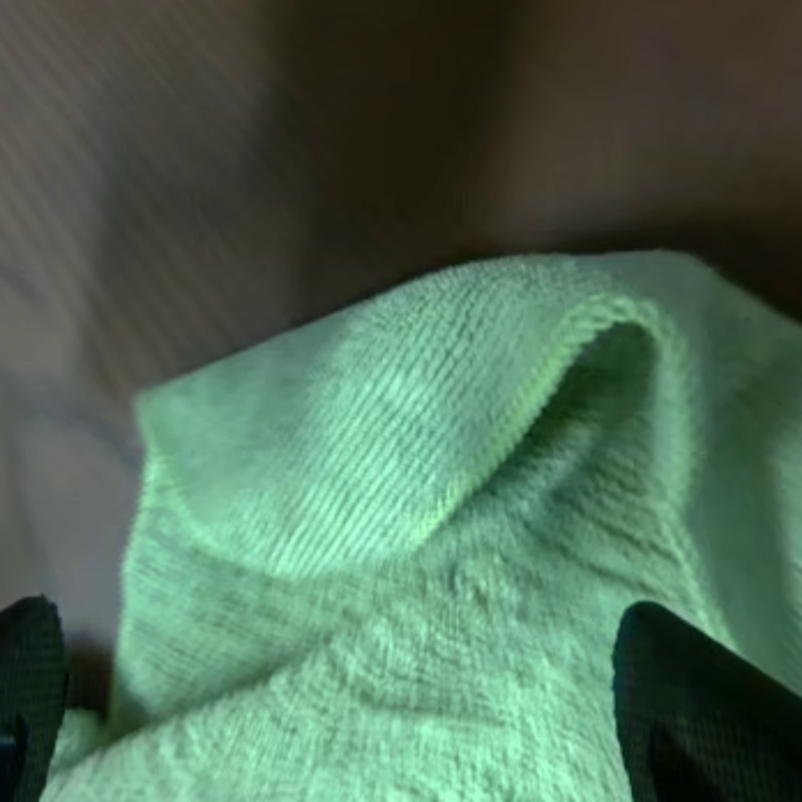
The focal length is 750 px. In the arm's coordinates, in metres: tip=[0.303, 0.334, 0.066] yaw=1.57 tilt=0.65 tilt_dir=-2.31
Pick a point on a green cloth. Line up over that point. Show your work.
Green cloth: pixel (556, 441)
Going straight down, the gripper lands at: (496, 548)
Gap right in the image ≈ 0.013 m
Gap up in the image ≈ 0.023 m
Image right, in the arm's axes = (cos(yaw), sin(yaw)) = (cos(1.57), sin(1.57)) = (0.001, 1.000)
Image up, in the arm's axes = (-sin(yaw), cos(yaw)) = (-1.000, 0.001)
Move = gap right · image right + gap up · image up = 0.013 · (0.001, 1.000) + 0.023 · (-1.000, 0.001) = (-0.023, 0.013) m
New position = tip + move = (0.303, 0.334) + (-0.023, 0.013) = (0.280, 0.347) m
Distance to move = √((-0.023)² + 0.013²) = 0.026 m
Lined up before the move (within 0.02 m)? 0.026 ≥ 0.02, so no
